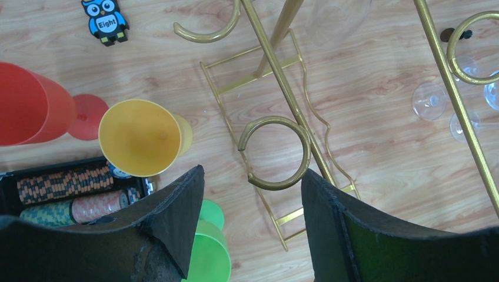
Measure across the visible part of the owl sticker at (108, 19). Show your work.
Real size ≈ 5.2 cm
Edges: (88, 25), (122, 15)
Size in pixels = √((122 - 88)² + (25 - 15)²) = 35 px
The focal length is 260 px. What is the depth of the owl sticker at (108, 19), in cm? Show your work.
Depth = focal length · real size / size in pixels = 260 · 5.2 / 35 = 38.6 cm
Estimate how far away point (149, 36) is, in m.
0.418
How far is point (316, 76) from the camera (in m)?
0.460
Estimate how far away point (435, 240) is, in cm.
4.2
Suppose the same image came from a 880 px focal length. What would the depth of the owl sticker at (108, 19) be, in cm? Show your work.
Depth = focal length · real size / size in pixels = 880 · 5.2 / 35 = 130.7 cm
